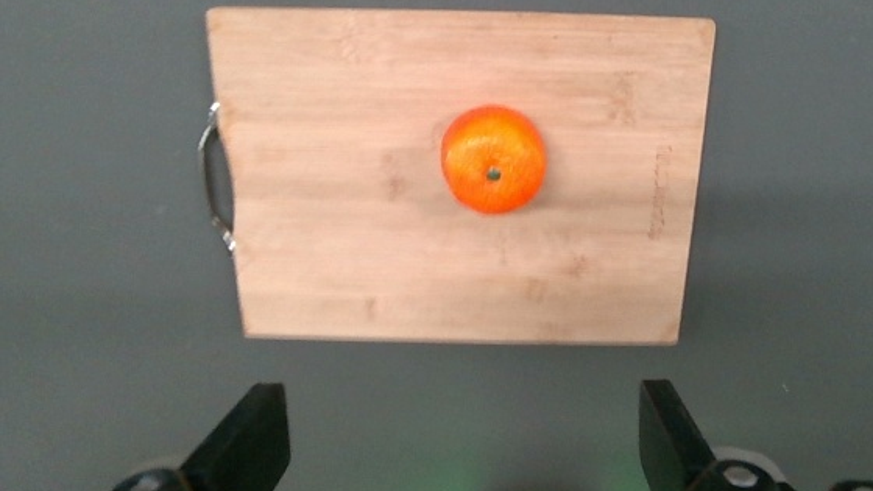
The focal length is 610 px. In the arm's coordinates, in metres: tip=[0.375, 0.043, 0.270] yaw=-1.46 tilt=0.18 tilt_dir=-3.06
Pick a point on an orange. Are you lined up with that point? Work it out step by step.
Orange: pixel (494, 159)
Spot straight below the gripper: (487, 200)
Error right in the image ≈ 0.005 m
Error up in the image ≈ 0.026 m
Image right, in the arm's axes = (cos(yaw), sin(yaw)) = (cos(-1.46), sin(-1.46)) = (0.111, -0.994)
Image up, in the arm's axes = (-sin(yaw), cos(yaw)) = (0.994, 0.111)
Move = error right × image right + error up × image up = 0.005 × (0.111, -0.994) + 0.026 × (0.994, 0.111) = (0.026, -0.002) m
New position = tip + move = (0.375, 0.043) + (0.026, -0.002) = (0.401, 0.041) m
Distance to move = √(0.026² + (-0.002)²) = 0.026 m
Lined up (within 0.02 m)? 0.026 ≥ 0.02, so no
